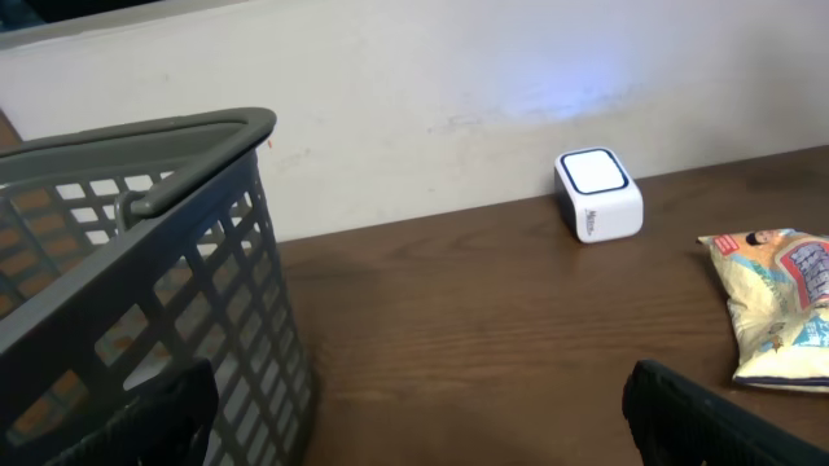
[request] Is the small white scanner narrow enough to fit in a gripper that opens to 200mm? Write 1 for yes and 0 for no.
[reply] 1
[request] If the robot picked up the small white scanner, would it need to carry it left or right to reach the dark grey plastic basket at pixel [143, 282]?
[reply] left
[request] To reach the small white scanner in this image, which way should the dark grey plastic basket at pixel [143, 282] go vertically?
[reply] up
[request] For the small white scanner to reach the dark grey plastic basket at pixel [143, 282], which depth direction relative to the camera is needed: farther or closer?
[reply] closer
